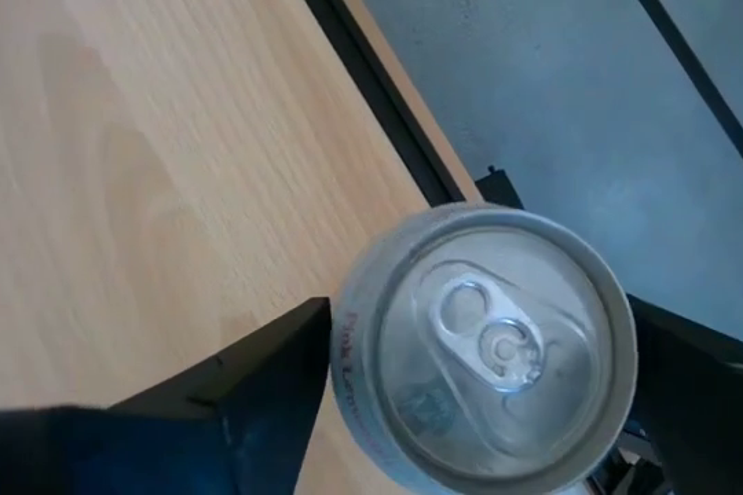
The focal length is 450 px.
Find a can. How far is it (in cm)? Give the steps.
Position in the image: (483, 356)
Edges: (332, 348), (636, 348)
Size in pixels = 636 − 332 = 304 px
Actual size ≈ 6.0 cm
Distance from the camera = focal length × actual size ÷ size in pixels = 450 × 6.0 ÷ 304 = 8.9 cm
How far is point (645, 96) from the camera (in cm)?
123.8
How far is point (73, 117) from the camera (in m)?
0.18
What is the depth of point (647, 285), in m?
1.16
